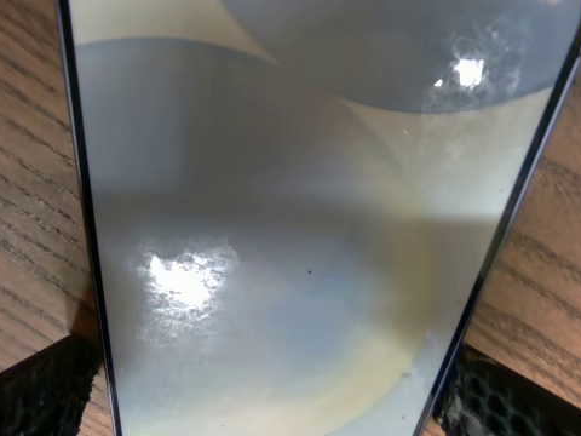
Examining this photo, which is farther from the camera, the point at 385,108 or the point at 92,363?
the point at 92,363

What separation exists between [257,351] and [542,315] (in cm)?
6.6

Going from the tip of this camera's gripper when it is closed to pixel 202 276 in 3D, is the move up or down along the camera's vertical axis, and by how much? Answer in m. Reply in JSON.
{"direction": "up", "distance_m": 0.021}

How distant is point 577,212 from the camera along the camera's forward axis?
81 mm

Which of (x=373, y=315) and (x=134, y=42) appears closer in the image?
(x=134, y=42)

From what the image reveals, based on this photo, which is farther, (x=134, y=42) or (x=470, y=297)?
(x=470, y=297)

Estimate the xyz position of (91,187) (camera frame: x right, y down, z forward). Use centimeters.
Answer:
(-3.9, -0.6, 7.4)

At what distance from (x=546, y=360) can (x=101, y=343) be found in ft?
0.356

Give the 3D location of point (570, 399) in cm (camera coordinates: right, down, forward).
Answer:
(7.3, 4.7, 10.6)

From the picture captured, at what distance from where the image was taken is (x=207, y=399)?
9.9 cm

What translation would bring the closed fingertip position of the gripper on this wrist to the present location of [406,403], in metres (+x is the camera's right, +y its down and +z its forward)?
(0.036, 0.014, 0.007)

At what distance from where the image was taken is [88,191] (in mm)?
74

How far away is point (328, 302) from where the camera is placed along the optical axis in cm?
8.7

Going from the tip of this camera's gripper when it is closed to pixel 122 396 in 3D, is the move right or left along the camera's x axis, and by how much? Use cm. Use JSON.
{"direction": "left", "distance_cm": 3.7}

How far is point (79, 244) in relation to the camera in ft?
0.261

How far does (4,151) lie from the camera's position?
70mm

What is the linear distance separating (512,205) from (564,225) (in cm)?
1.3

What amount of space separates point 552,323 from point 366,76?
73 mm

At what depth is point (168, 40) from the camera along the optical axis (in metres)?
0.063

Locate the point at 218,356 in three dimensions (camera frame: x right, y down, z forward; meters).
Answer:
(-0.017, 0.033, 0.093)

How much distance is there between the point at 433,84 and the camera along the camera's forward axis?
2.69 inches

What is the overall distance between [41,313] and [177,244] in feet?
0.128

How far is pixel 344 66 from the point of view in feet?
0.218

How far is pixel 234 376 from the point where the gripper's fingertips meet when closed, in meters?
0.009

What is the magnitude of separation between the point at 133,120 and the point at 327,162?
0.036 meters
